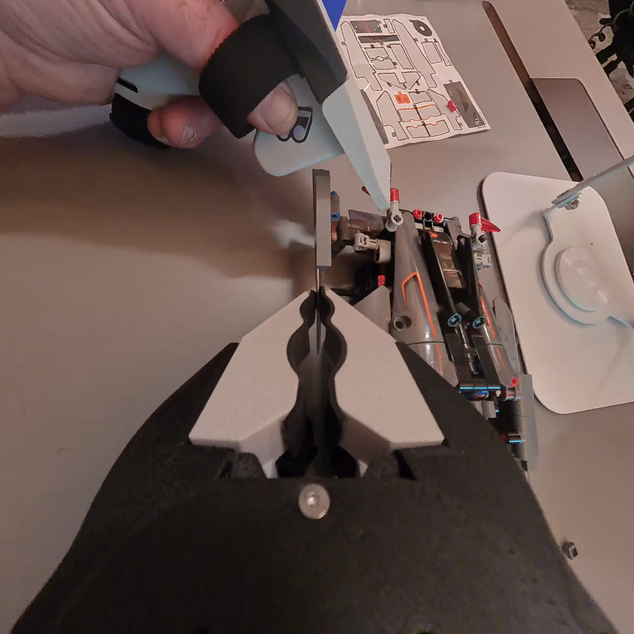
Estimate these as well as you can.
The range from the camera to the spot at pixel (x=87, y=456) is 14cm.
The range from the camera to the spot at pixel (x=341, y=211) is 21cm.
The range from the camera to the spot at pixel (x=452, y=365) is 13cm.
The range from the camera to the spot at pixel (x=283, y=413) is 7cm.
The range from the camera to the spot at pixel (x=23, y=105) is 17cm.
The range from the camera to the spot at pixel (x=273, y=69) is 11cm.
